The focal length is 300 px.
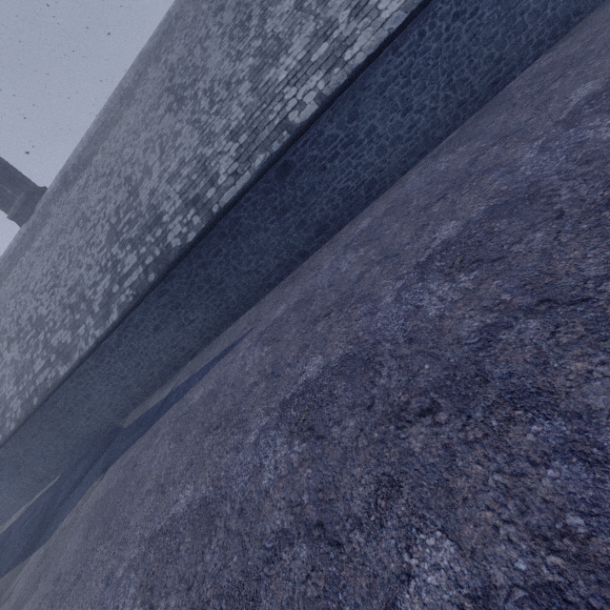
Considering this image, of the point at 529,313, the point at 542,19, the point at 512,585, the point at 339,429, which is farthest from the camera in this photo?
the point at 542,19

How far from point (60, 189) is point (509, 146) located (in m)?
17.7

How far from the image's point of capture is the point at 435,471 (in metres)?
2.81

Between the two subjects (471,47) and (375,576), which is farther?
(471,47)

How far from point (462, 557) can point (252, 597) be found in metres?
2.35

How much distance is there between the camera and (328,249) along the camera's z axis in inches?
358

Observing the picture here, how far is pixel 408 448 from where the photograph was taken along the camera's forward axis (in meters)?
3.14

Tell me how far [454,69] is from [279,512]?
1012 cm

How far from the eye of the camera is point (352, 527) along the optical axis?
300cm

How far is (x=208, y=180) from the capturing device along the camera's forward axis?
30.6 ft

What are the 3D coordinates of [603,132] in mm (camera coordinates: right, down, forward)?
(4133, -2393, 4219)

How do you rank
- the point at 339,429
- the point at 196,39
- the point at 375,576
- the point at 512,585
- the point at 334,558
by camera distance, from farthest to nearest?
the point at 196,39 > the point at 339,429 > the point at 334,558 > the point at 375,576 > the point at 512,585

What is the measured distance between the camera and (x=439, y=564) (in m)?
2.33

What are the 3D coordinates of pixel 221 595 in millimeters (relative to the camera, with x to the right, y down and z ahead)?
(-968, 3369, 3541)

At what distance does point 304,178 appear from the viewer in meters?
8.71

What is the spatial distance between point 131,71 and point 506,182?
1486cm

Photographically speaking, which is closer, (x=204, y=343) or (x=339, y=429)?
(x=339, y=429)

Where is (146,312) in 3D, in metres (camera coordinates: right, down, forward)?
(-5.51, 0.25, 10.59)

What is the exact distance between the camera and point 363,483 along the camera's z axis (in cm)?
322

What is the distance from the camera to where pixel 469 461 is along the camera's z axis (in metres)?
2.66

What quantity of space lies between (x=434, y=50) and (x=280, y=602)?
35.1 feet

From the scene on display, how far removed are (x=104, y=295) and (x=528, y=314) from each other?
40.8ft
